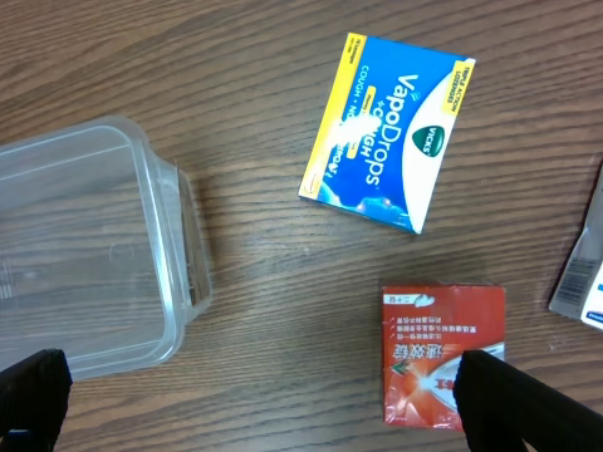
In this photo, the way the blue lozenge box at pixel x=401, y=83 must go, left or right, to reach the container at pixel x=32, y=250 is left.
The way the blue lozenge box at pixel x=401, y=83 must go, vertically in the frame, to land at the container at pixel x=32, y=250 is down.
